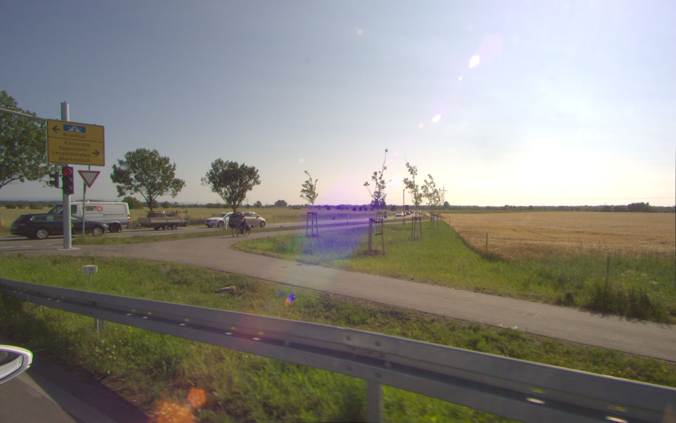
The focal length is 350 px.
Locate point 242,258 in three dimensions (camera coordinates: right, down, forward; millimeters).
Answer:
(-3994, 1601, 14383)

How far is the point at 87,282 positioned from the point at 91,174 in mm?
9772

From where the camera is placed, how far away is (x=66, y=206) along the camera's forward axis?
24.1m

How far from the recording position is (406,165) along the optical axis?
27.1 meters

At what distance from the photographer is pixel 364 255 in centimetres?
1678

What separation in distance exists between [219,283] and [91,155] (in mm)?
10491

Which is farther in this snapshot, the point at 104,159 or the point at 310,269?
the point at 104,159

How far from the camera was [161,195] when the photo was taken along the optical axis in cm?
4862

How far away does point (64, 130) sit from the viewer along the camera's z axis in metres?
14.8

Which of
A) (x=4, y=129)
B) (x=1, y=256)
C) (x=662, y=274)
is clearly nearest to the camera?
(x=1, y=256)

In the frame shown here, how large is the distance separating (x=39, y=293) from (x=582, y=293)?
1286 cm

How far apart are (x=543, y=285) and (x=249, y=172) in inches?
1946

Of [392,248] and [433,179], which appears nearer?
[392,248]

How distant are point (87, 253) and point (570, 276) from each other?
1739cm

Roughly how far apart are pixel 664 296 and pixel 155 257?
15.9 metres

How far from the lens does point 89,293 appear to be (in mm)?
6500

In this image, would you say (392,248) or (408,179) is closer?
(392,248)

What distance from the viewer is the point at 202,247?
57.5 ft

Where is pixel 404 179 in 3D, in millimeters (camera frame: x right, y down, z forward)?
(5213, -2877, 27338)

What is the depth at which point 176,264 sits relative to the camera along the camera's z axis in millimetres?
11830

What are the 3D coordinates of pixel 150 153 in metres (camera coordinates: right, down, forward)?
(-23.73, -7.79, 43.55)

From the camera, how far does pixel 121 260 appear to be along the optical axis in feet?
41.1

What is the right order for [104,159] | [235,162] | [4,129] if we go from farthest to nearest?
[235,162] > [4,129] > [104,159]
